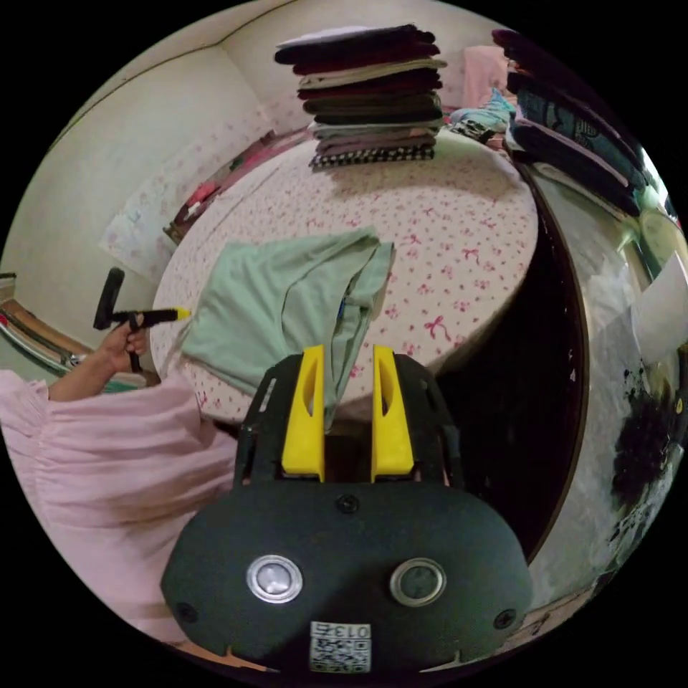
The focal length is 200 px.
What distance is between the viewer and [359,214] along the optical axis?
322mm

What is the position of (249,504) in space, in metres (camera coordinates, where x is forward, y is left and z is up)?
(0.042, 0.026, -0.043)

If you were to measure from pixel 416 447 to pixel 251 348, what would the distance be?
0.897ft

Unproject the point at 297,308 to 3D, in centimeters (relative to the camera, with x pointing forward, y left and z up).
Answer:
(27.5, 6.6, 5.8)

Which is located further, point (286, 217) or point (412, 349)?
point (286, 217)

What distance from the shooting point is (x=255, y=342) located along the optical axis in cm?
28.2

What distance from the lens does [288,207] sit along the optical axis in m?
0.42

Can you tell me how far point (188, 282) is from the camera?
0.47 m

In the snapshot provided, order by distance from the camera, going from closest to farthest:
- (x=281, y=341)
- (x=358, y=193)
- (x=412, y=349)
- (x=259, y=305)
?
(x=412, y=349) → (x=281, y=341) → (x=259, y=305) → (x=358, y=193)

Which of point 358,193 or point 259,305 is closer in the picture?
point 259,305

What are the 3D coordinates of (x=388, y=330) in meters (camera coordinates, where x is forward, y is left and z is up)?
(0.229, -0.051, 0.022)

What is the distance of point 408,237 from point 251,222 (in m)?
0.44

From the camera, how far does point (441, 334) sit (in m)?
0.21

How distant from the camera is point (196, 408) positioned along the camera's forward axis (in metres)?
0.28

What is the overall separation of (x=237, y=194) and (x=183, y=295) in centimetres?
55.2

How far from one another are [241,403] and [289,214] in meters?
0.42

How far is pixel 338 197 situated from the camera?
367mm

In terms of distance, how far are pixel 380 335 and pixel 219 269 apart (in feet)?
1.18

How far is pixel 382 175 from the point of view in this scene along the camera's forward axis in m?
0.36

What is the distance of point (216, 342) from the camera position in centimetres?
31.4

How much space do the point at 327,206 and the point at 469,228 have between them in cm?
28.5

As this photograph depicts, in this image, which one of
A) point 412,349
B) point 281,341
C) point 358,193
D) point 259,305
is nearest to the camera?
point 412,349

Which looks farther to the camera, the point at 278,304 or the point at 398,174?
the point at 398,174
